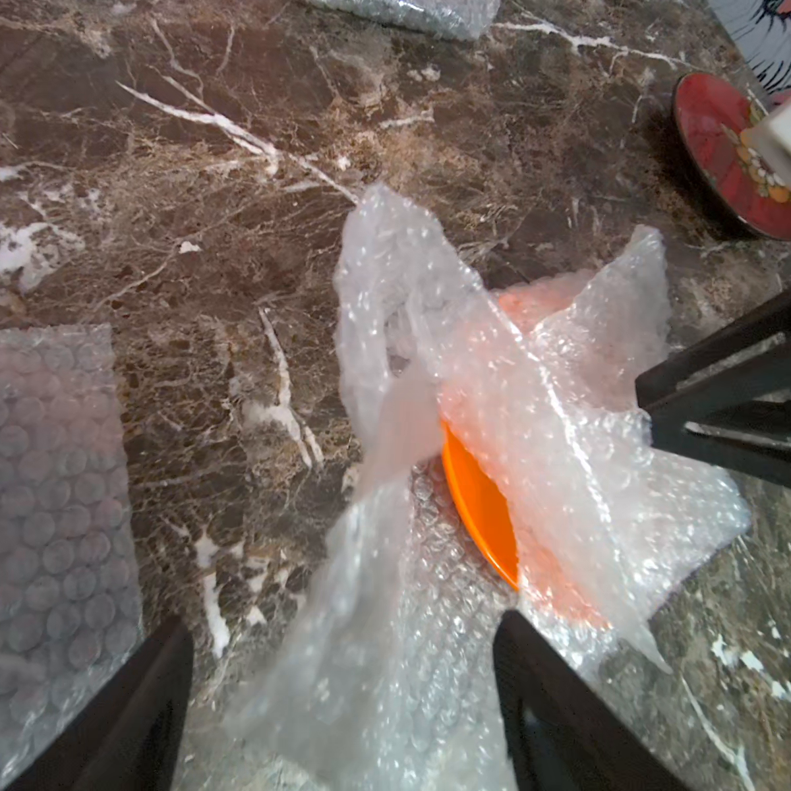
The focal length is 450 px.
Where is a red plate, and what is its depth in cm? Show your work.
Position in the image: (714, 111)
Edge pixels: (692, 73), (785, 240)
Span in pixels = sqrt((785 - 692)^2 + (240 - 73)^2) = 191 px
True span ≈ 15.4 cm
Distance = focal length * true span / span in pixels = 450 * 15.4 / 191 = 36.3 cm
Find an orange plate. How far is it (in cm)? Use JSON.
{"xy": [476, 496], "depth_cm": 19.2}
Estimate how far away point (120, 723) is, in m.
0.067
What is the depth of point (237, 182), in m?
0.220
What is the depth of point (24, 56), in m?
0.201
